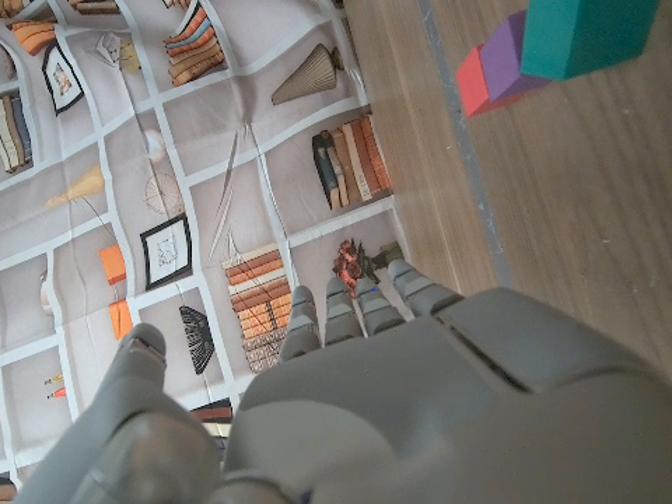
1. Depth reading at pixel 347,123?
53.8 centimetres
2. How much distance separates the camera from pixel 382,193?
53.4 centimetres
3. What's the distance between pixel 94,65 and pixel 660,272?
78.6 centimetres
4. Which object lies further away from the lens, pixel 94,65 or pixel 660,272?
Pixel 94,65
